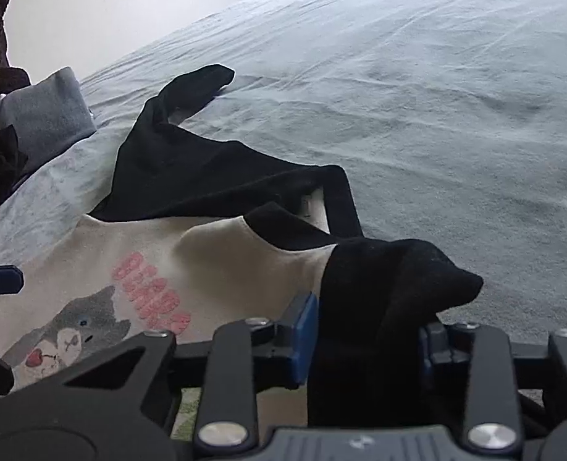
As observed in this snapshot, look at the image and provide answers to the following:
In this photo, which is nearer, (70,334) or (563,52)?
(70,334)

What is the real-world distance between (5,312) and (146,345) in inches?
12.38

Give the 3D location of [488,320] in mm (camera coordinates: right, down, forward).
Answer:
(87, 40, 182)

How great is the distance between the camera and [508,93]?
1.099 feet

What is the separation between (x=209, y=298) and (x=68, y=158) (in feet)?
1.534

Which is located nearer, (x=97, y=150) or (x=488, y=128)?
(x=488, y=128)

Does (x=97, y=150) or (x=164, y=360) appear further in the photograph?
(x=97, y=150)

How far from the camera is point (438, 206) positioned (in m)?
0.255

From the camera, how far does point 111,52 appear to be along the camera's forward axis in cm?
184.2

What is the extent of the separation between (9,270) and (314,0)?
1.023 metres

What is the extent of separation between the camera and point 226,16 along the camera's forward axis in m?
1.315

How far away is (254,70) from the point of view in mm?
635

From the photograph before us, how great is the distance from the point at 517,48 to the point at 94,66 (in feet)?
6.079

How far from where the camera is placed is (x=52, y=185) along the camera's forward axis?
543 mm

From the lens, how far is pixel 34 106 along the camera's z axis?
66.4 cm

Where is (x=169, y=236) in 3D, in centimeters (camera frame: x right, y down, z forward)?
(-8.3, 0.5, 32.8)

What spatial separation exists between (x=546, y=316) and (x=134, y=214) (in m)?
0.309

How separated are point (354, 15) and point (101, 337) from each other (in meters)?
0.702

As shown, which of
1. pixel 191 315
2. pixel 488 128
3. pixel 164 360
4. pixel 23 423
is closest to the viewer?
pixel 23 423

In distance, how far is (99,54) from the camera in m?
1.814

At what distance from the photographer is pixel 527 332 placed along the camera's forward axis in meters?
0.167

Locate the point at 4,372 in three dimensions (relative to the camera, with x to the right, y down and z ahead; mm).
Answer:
(-129, 66, 175)

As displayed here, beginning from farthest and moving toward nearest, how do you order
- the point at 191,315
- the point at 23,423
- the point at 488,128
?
the point at 488,128
the point at 191,315
the point at 23,423
